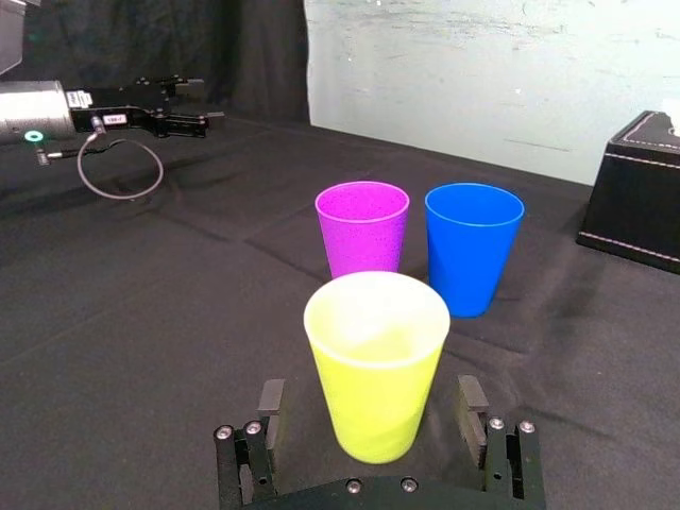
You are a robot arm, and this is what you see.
The purple cup near (363, 225) has a depth from the camera of 25.9 cm.
How much farther the spot at pixel (282, 182) is than the spot at pixel (507, 234) from the camera: 27.3 cm.
The segment joining the purple cup near (363, 225) and the spot at pixel (515, 53) has a length of 63.0 cm.
Measured in 3D, the distance from the spot at pixel (519, 377) to the spot at pixel (282, 182) is 37.5 cm.
Looking at the spot at pixel (549, 202) and the spot at pixel (515, 53), the camera sits closer to the spot at pixel (549, 202).
distance from the spot at pixel (604, 470) to the spot at pixel (260, 288) is roughly 25.3 cm
Of the spot at pixel (604, 470) and the spot at pixel (519, 377), the lower depth value goes to the spot at pixel (604, 470).
